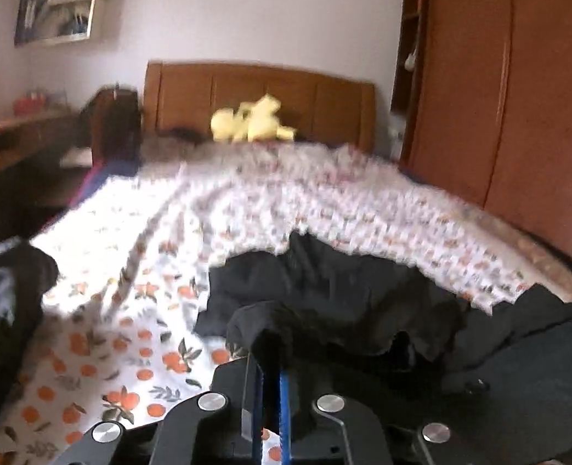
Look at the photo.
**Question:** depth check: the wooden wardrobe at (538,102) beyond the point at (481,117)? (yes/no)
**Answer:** no

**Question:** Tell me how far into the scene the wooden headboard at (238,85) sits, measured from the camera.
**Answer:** 191.0 cm from the camera.

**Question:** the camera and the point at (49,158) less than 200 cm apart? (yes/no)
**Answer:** yes

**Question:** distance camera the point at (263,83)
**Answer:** Maybe 194.1 cm.

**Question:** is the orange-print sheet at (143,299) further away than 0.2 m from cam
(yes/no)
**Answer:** yes

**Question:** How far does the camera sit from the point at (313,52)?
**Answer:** Roughly 199.5 cm.

